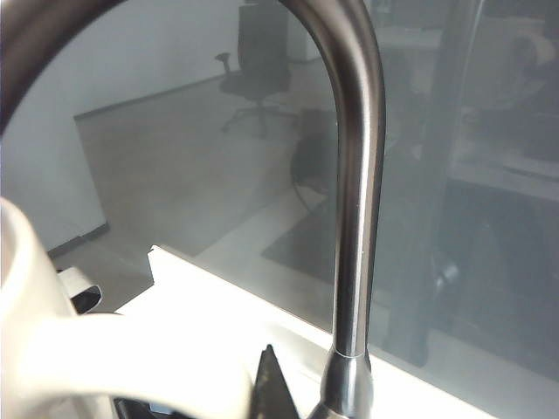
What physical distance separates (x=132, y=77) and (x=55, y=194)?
0.381 m

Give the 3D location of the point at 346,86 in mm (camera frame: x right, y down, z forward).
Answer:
(27, -53, 175)

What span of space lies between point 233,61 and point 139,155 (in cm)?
21.0

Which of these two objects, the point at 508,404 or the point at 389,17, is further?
the point at 508,404

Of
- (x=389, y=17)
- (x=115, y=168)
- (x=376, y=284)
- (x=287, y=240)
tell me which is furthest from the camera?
(x=115, y=168)

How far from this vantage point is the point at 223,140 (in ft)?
1.240

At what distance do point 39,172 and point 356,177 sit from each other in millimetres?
670

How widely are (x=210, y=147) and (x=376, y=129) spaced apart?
0.774 feet

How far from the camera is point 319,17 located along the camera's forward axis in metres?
0.150

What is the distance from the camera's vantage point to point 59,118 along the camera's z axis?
566 millimetres

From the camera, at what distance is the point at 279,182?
355mm

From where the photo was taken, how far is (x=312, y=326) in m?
0.411

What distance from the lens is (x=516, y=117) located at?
0.718 feet

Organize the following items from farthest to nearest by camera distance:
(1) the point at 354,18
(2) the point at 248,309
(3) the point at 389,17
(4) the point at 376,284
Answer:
(2) the point at 248,309, (4) the point at 376,284, (3) the point at 389,17, (1) the point at 354,18

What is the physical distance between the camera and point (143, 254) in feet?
1.927

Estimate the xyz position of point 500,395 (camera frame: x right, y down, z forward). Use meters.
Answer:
(0.167, 0.145, 0.307)

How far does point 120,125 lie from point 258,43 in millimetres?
249

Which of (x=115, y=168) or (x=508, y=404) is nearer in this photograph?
(x=508, y=404)

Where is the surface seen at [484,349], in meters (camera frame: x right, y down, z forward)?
(0.149, 0.106, 0.298)

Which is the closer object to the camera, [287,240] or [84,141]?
[287,240]

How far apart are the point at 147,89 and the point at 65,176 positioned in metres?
0.314

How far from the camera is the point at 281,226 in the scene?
378 mm

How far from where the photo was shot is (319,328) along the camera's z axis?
40.8 centimetres
